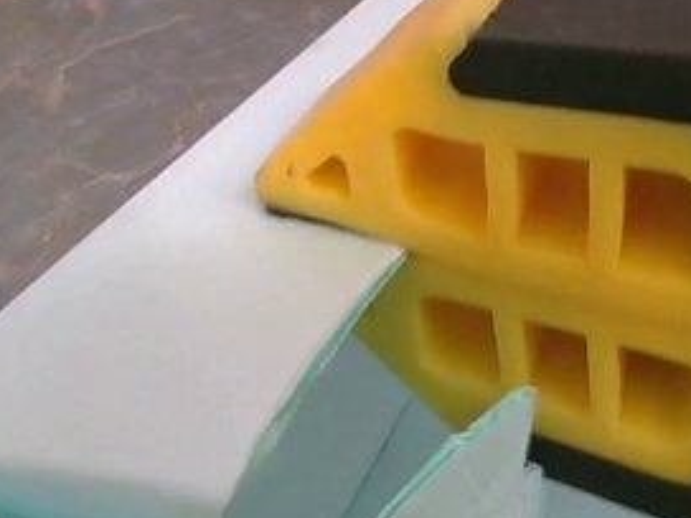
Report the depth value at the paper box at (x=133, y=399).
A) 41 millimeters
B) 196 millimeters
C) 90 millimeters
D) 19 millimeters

C) 90 millimeters

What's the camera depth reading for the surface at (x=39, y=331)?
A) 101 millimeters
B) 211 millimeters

A) 101 millimeters

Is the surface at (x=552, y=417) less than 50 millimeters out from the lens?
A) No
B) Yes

A) No

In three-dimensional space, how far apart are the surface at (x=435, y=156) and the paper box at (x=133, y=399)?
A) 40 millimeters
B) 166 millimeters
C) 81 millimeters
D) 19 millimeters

A) 40 millimeters

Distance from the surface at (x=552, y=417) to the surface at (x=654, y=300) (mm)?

22 millimeters

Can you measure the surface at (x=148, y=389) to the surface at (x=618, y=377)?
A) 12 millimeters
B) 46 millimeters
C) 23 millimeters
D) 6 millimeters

B) 46 millimeters

